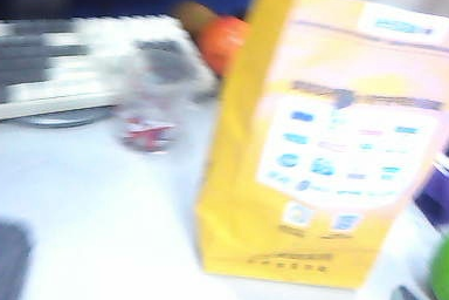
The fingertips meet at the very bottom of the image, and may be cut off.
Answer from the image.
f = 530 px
Straight-line distance, gripper fingertips to the bag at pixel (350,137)? -> Around 0.295m to the bag.
